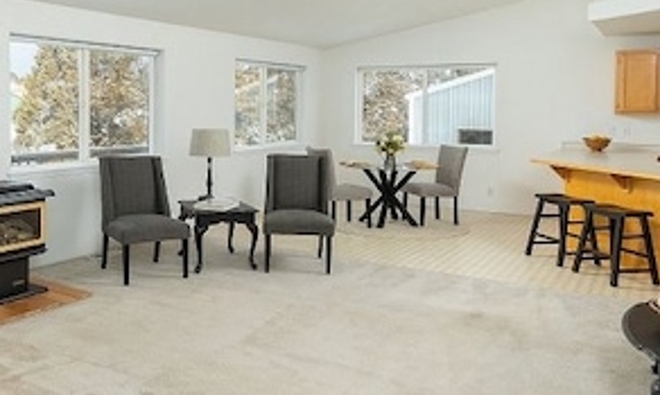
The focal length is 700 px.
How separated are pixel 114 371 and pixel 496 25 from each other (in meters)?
7.13

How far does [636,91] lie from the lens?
8151 millimetres

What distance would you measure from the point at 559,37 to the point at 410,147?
2.23 m

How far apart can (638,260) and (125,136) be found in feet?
15.5

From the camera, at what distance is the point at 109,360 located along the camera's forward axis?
3562 millimetres

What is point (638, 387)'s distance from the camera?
12.1 ft

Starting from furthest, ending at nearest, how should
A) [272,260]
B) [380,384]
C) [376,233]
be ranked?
1. [376,233]
2. [272,260]
3. [380,384]

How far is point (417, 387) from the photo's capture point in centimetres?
350

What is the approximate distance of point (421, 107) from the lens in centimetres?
975

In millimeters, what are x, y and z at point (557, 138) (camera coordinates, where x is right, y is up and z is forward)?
(2625, 699, 8891)

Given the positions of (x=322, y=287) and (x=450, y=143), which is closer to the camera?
(x=322, y=287)

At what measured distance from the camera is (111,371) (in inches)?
134

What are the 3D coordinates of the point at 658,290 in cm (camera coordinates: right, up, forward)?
(243, -70, 578)

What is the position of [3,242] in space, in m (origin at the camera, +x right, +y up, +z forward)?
(-2.20, -0.30, 4.42)

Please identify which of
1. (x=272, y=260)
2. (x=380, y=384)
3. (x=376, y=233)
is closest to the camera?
(x=380, y=384)

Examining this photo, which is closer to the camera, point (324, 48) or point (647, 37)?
point (647, 37)

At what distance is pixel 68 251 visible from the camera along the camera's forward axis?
231 inches

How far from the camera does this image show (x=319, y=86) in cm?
1024

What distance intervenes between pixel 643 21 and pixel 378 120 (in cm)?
364

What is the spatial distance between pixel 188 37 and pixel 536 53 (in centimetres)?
425

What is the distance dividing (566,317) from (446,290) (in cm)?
88

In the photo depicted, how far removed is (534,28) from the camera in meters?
8.89

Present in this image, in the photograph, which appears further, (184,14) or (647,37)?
(647,37)
